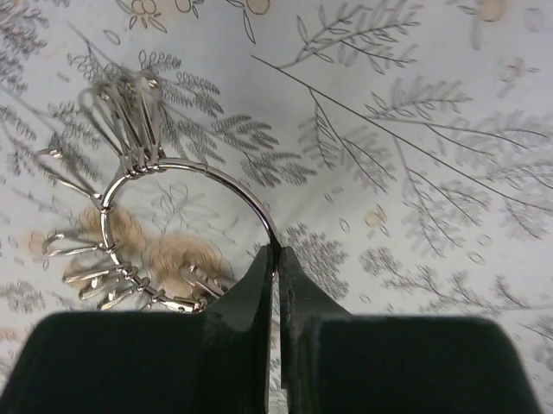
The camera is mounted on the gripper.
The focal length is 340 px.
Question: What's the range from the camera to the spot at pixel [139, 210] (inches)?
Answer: 6.4 inches.

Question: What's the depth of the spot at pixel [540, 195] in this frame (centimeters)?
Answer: 16.4 centimeters.

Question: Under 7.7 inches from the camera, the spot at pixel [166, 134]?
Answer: Yes.

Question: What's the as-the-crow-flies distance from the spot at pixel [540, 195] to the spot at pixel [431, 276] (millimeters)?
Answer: 66 millimeters.

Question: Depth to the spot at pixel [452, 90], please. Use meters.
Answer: 0.140 meters.

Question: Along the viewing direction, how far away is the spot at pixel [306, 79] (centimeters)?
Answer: 13.7 centimeters.

